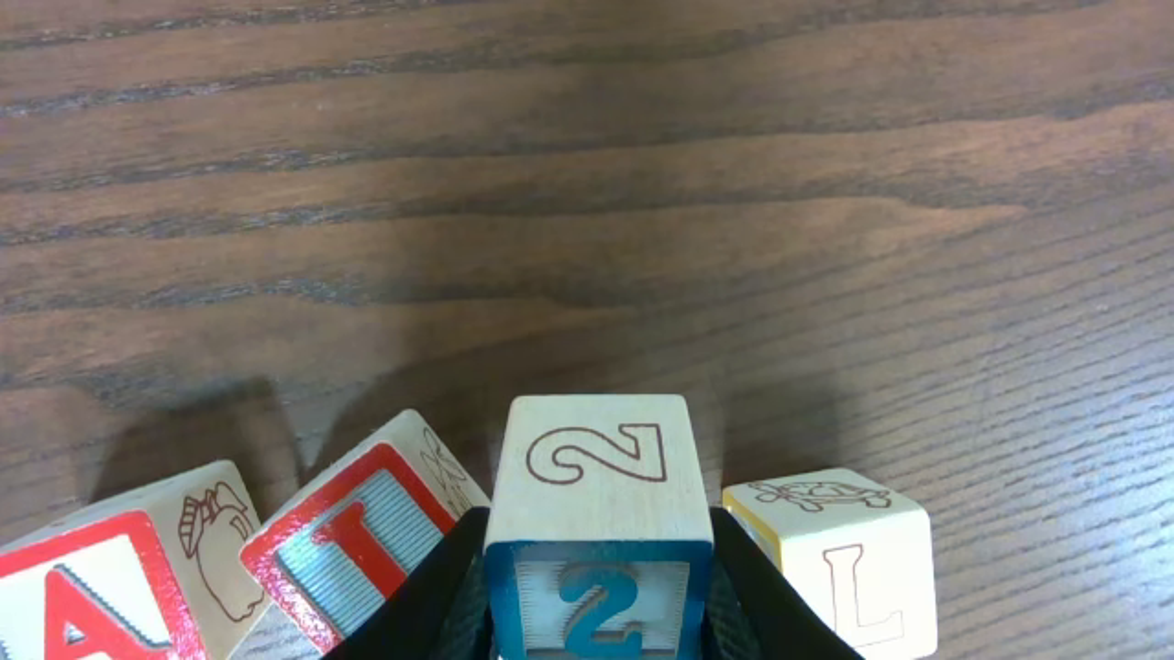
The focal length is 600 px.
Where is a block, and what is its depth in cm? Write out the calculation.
Position in the image: (600, 532)
Opposite edges: (488, 528), (708, 525)
Apparent size = sqrt((708 - 488)**2 + (528 - 525)**2) = 220 px
Physical size ~ 2.9 cm
Depth = focal length * physical size / apparent size = 600 * 2.9 / 220 = 7.9 cm
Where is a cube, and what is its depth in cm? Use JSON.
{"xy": [129, 585], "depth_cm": 9.0}
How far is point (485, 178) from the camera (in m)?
0.126
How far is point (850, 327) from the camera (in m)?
0.139
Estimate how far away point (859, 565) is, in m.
0.109
